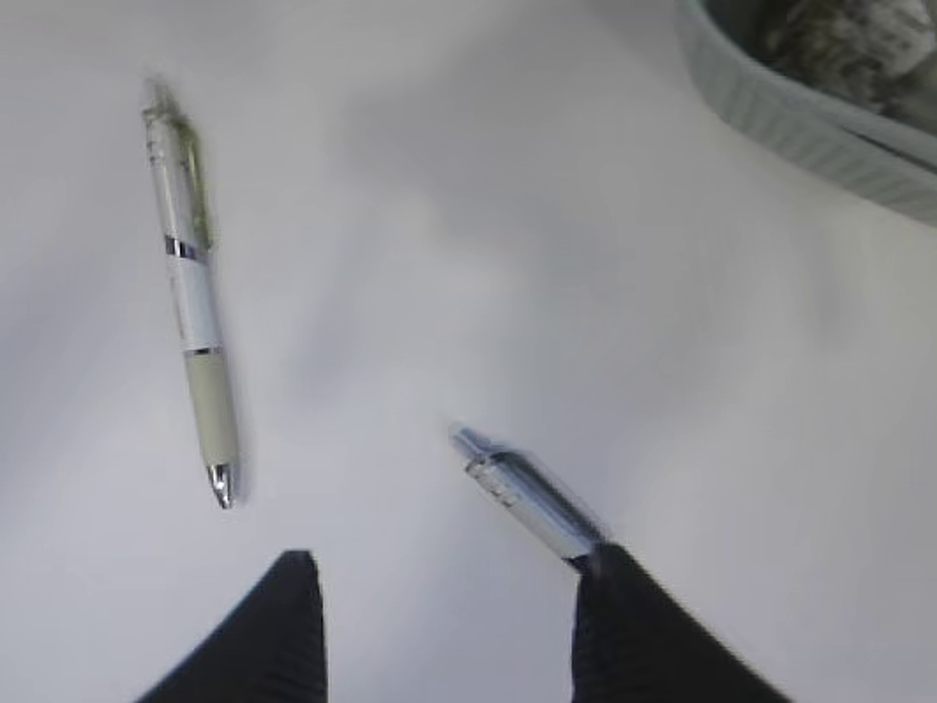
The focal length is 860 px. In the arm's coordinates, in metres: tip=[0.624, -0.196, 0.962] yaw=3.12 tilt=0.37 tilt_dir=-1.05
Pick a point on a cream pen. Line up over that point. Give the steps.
Cream pen: pixel (187, 292)
Where the gripper would land: (532, 408)
Gap right in the image ≈ -0.118 m
Gap up in the image ≈ 0.038 m
Image right, in the arm's axes = (cos(yaw), sin(yaw)) = (cos(3.12), sin(3.12)) = (-1.000, 0.022)
Image up, in the arm's axes = (-sin(yaw), cos(yaw)) = (-0.022, -1.000)
Move = gap right × image right + gap up × image up = -0.118 × (-1.000, 0.022) + 0.038 × (-0.022, -1.000) = (0.117, -0.041) m
Target = tip + move = (0.624, -0.196) + (0.117, -0.041) = (0.741, -0.237) m
Length of the move = √(0.117² + (-0.041)²) = 0.124 m
Lined up already (within 0.02 m)? 0.124 ≥ 0.02, so no
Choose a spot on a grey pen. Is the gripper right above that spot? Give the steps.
Grey pen: pixel (528, 500)
Where the gripper would land: (532, 408)
Gap right in the image ≈ 0.000 m
Gap up in the image ≈ -0.029 m
Image right, in the arm's axes = (cos(yaw), sin(yaw)) = (cos(3.12), sin(3.12)) = (-1.000, 0.022)
Image up, in the arm's axes = (-sin(yaw), cos(yaw)) = (-0.022, -1.000)
Move = gap right × image right + gap up × image up = 0.000 × (-1.000, 0.022) + (-0.029) × (-0.022, -1.000) = (0.001, 0.029) m
Target = tip + move = (0.624, -0.196) + (0.001, 0.029) = (0.625, -0.167) m
Length of the move = √(0.001² + 0.029²) = 0.029 m
Lined up (within 0.02 m)? 0.029 ≥ 0.02, so no
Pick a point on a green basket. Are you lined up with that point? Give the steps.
Green basket: pixel (837, 133)
Where the gripper would land: (532, 408)
Gap right in the image ≈ 0.070 m
Gap up in the image ≈ 0.073 m
Image right, in the arm's axes = (cos(yaw), sin(yaw)) = (cos(3.12), sin(3.12)) = (-1.000, 0.022)
Image up, in the arm's axes = (-sin(yaw), cos(yaw)) = (-0.022, -1.000)
Move = gap right × image right + gap up × image up = 0.070 × (-1.000, 0.022) + 0.073 × (-0.022, -1.000) = (-0.072, -0.071) m
Target = tip + move = (0.624, -0.196) + (-0.072, -0.071) = (0.552, -0.267) m
Length of the move = √((-0.072)² + (-0.071)²) = 0.101 m
Lined up (within 0.02 m)? 0.101 ≥ 0.02, so no
